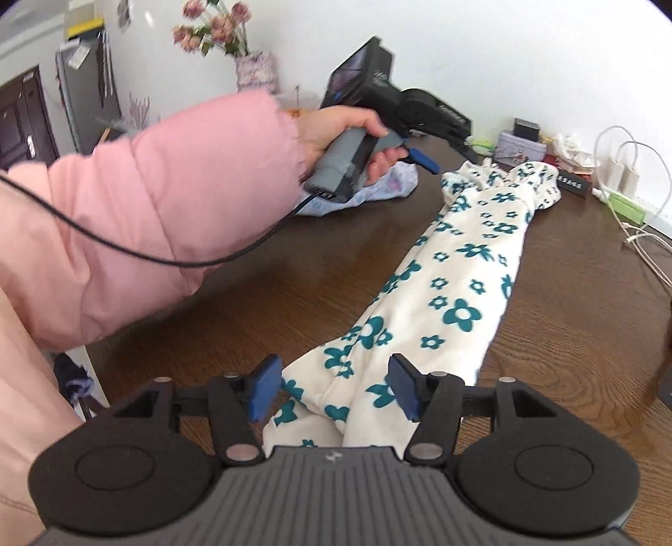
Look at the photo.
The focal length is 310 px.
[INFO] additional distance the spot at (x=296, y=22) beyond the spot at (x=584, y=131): 11 inches
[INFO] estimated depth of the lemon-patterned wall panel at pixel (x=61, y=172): No lemon-patterned wall panel in this image
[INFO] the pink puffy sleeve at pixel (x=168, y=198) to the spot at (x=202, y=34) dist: 38 inches
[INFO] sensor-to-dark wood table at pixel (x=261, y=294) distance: 13 inches
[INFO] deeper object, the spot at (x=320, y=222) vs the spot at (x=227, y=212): The spot at (x=320, y=222)
